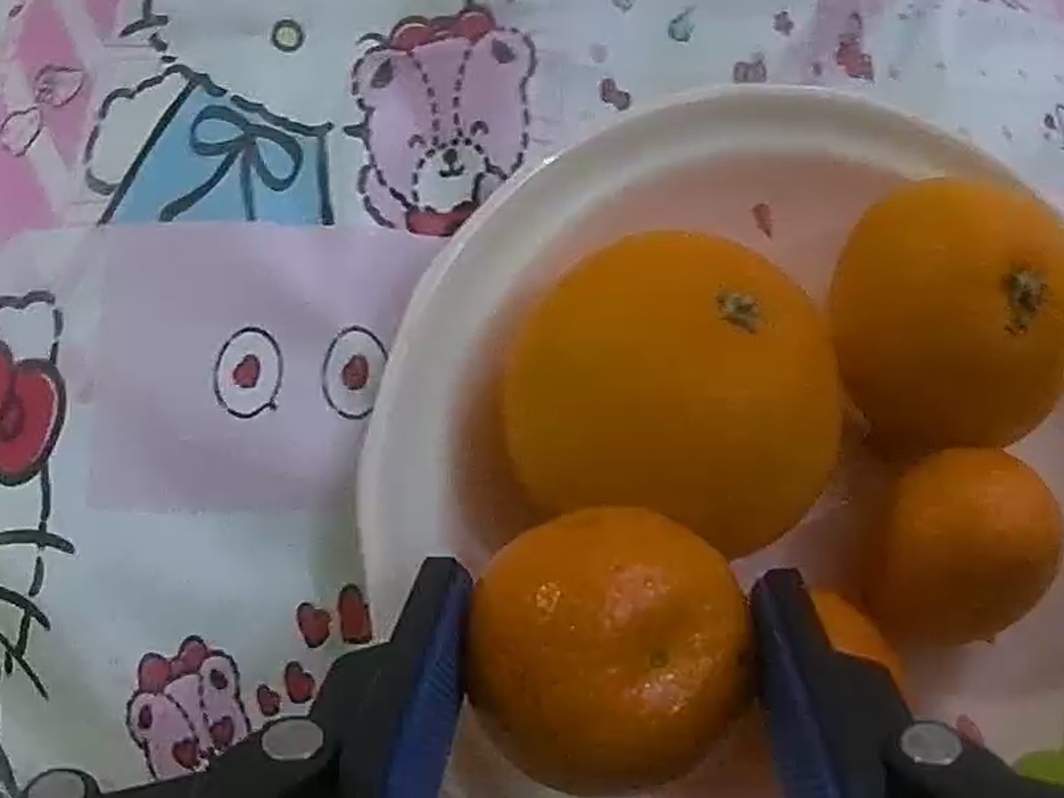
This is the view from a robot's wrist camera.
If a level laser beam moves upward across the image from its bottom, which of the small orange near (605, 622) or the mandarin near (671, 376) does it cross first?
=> the small orange
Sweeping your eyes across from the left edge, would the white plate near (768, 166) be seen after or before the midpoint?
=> after
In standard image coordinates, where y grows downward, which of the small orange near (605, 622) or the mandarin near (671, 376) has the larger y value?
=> the small orange
